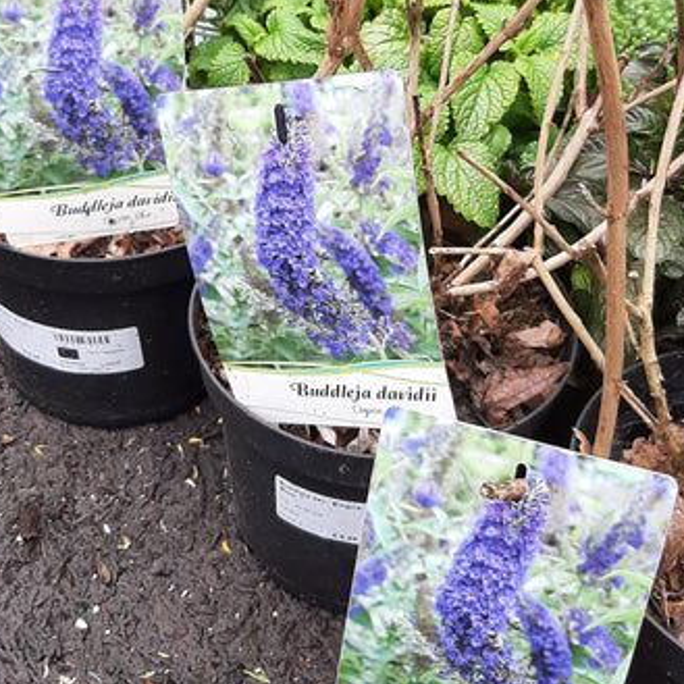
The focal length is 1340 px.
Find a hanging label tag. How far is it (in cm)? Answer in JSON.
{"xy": [495, 610], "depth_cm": 47.1}
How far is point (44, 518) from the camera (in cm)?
67.7
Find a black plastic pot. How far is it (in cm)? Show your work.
Location: (306, 489)
Endpoints: (231, 481), (564, 435)
Size in pixels = sqrt((564 - 231)^2 + (481 - 435)^2) = 336 px
True size ≈ 15.0 cm
Distance from the camera = focal length * true size / size in pixels = 1340 * 15.0 / 336 = 59.8 cm
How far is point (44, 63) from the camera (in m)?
0.611
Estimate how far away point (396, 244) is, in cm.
53.4
